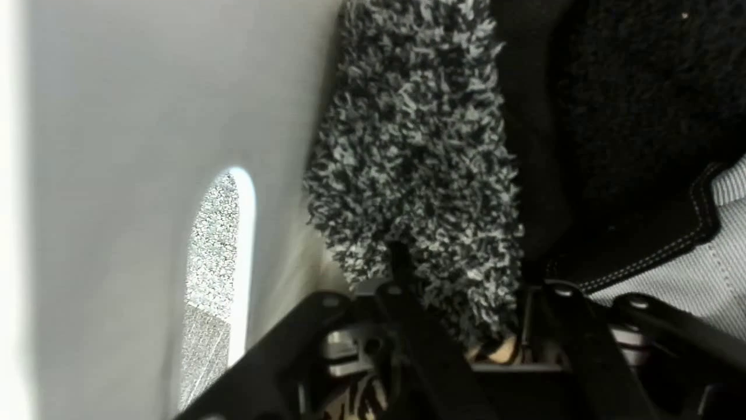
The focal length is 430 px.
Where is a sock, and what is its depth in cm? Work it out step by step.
Position in the image: (419, 128)
Endpoints: (304, 175), (516, 175)
Apparent size = 516 − 304 = 212 px
Actual size ≈ 6.6 cm
Distance = focal length × actual size / apparent size = 430 × 6.6 / 212 = 13.4 cm
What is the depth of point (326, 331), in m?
0.106
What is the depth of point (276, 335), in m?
0.104
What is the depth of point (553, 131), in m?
0.146
